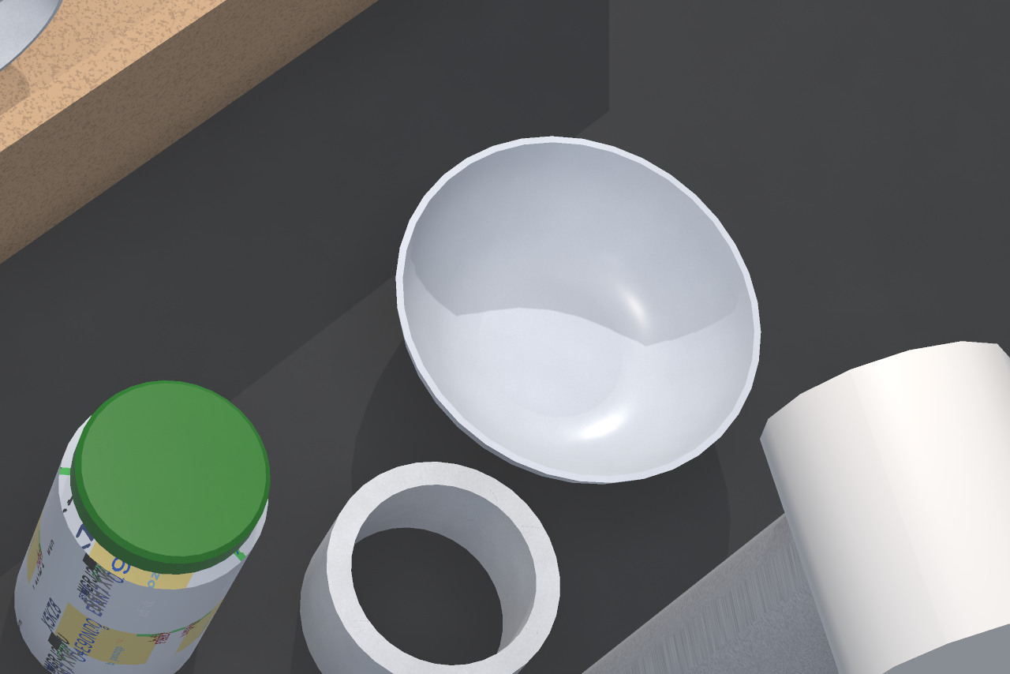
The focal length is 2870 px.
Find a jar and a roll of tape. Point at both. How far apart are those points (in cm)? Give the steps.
Jar: at (142, 532), depth ≈ 100.3 cm
Roll of tape: at (455, 517), depth ≈ 118.0 cm
Gap in the image plane ≈ 10.6 cm
Depth gap = 118.0 - 100.3 = 17.7 cm
Straight-line distance = √(gap in the image plane² + depth gap²) = √(10.6² + 17.7²) = 20.6 cm
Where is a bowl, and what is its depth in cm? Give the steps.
Position in the image: (577, 310)
Opposite edges: (413, 214), (741, 408)
Span in the image = √((741 - 413)² + (408 - 214)²) = 381 px
Actual span ≈ 16.0 cm
Depth = focal length · actual span / span in the image = 2870 · 16.0 / 381 = 120.5 cm
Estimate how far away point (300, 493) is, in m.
1.19
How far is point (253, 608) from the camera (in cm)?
116.0
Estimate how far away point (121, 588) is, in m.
1.02
